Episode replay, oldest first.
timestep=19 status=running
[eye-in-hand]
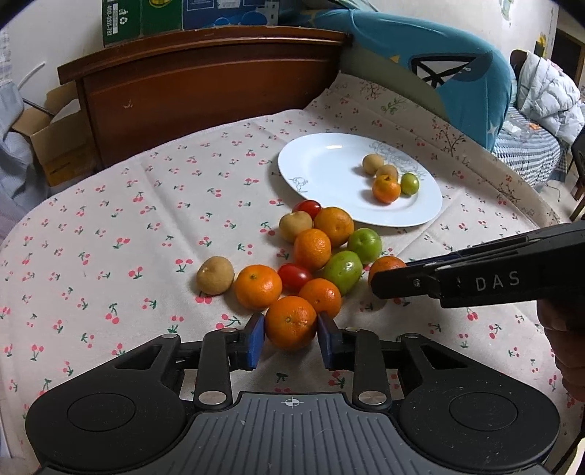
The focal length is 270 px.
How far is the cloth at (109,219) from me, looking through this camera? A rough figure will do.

236 mm or so.

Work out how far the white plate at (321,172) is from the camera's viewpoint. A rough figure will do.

The white plate at (321,172) sits about 314 mm away.

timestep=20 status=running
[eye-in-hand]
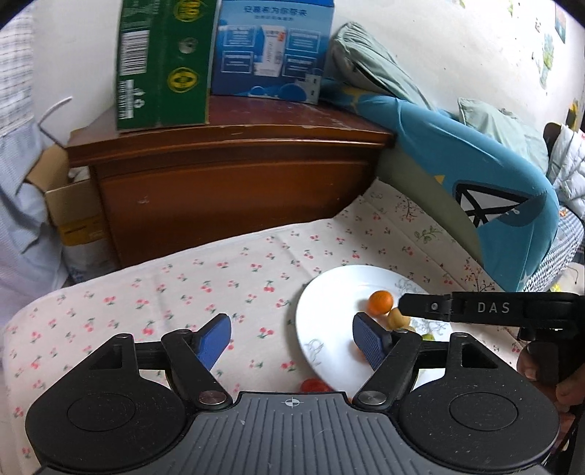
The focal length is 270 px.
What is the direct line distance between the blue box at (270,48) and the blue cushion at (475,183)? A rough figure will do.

About 457 mm.

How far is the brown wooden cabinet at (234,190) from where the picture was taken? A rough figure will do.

Estimated at 378 mm.

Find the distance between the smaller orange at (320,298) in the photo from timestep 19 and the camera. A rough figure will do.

Approximately 173 mm.

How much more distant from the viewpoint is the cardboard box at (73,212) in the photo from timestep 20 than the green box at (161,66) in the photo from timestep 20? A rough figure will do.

163 mm.

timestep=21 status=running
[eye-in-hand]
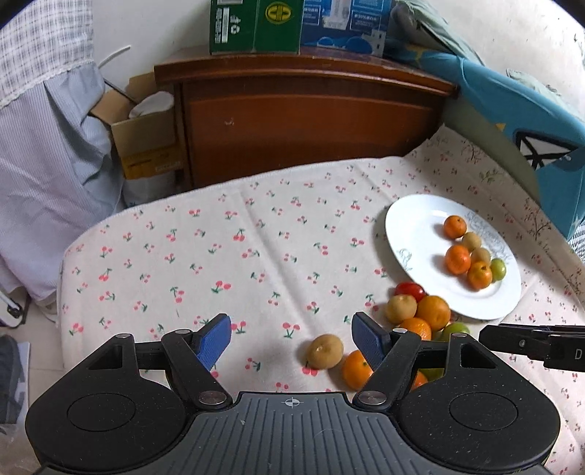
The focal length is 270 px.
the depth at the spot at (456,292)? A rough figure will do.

The spot at (456,292) sits about 253 mm away.

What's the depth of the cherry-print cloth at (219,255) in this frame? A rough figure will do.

266 mm, roughly.

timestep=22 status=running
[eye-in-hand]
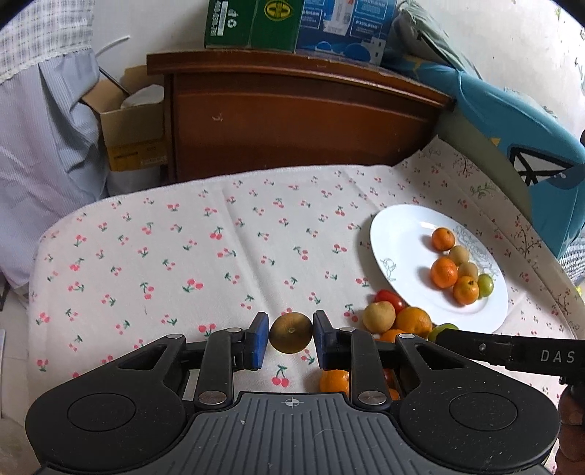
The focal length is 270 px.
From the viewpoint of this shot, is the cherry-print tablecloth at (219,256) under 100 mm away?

no

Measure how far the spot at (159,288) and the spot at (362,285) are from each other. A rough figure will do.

Roughly 189 mm in a straight line.

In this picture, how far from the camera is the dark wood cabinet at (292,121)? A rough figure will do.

About 361 mm.

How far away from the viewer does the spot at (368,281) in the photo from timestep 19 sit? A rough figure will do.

Looks like 193 mm.

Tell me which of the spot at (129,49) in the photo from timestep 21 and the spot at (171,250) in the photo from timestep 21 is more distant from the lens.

The spot at (129,49) in the photo from timestep 21, by depth.

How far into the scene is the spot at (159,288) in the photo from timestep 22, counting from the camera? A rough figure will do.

I'd say 216 mm.

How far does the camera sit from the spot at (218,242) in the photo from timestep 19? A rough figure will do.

It's roughly 231 mm from the lens.

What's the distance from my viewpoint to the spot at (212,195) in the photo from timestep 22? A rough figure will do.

About 309 mm from the camera.

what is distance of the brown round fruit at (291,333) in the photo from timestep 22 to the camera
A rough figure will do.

Maybe 138 mm.

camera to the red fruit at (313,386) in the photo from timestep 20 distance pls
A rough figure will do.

That's 229 mm.

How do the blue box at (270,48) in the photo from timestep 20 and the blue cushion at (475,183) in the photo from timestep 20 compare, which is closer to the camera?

It's the blue cushion.

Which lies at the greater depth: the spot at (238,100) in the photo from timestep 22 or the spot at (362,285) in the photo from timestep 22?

The spot at (238,100) in the photo from timestep 22 is further away.

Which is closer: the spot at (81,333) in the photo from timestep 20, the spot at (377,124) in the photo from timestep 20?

Pretty sure it's the spot at (81,333) in the photo from timestep 20.

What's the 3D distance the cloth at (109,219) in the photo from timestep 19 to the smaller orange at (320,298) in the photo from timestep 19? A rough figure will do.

About 226 mm.

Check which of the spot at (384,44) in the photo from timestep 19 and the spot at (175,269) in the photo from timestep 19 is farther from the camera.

Farther: the spot at (384,44) in the photo from timestep 19

